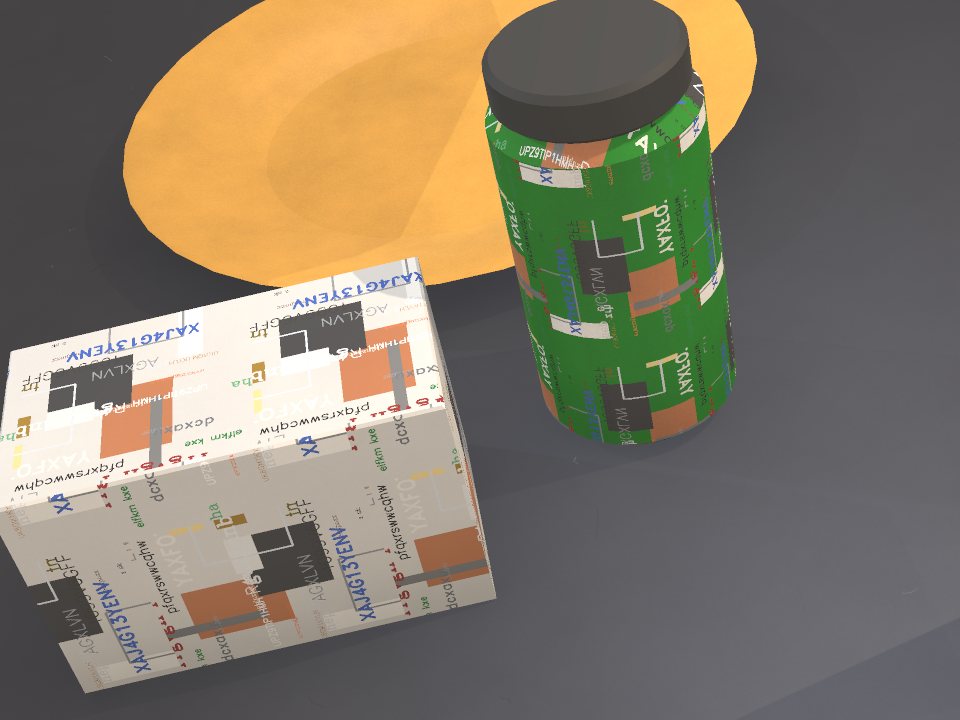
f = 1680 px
What depth would a depth sensor at the camera report for the jar @ (612, 216)? (in cm) Number only. 45.4
Estimate the true distance between the box @ (241, 477) and the jar @ (612, 216). (in cm) Number only. 12.1
Give the depth of the spot at pixel (133, 402) relative to the camera. (in cm) Number only. 45.6
